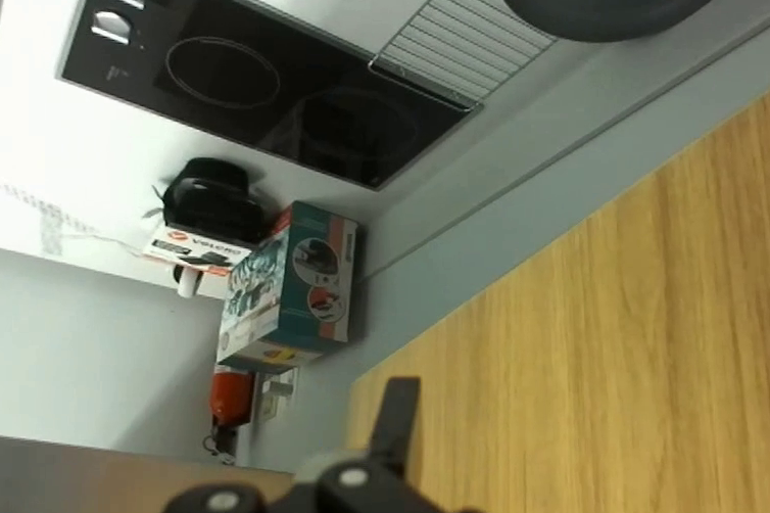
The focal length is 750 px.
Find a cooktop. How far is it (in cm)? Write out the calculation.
Location: (181, 48)
Edge pixels: (82, 7), (439, 139)
Size in the image = √((439 - 82)² + (139 - 7)²) = 381 px
True size ≈ 49.3 cm
Distance from the camera = focal length × true size / size in the image = 750 × 49.3 / 381 = 97.0 cm
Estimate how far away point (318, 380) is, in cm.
145.1
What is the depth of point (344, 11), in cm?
90.2
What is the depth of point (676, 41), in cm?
86.7
